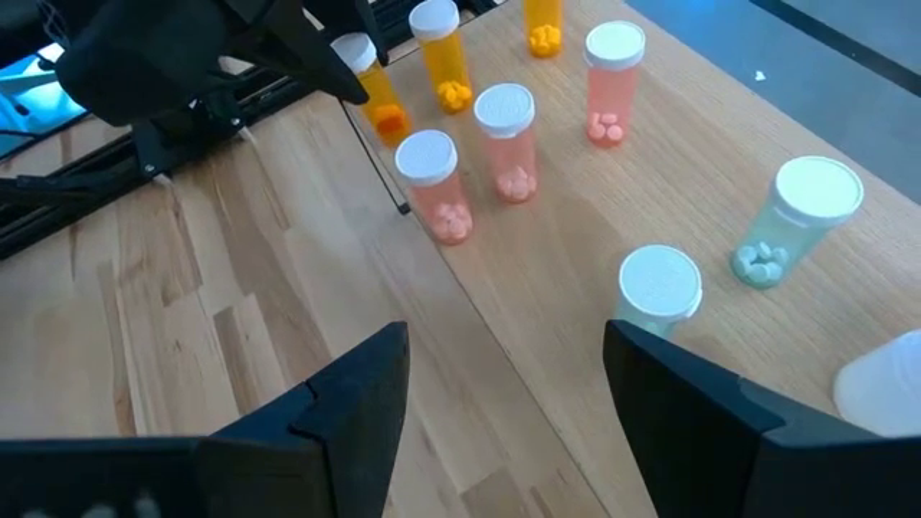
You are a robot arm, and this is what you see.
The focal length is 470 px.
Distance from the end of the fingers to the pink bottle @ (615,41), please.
16.6 centimeters

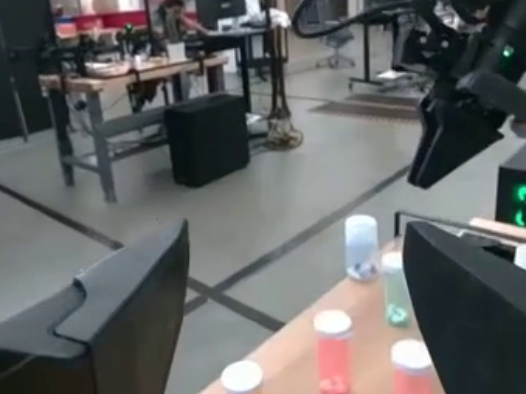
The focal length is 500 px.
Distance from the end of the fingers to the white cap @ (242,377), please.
24.0 centimeters

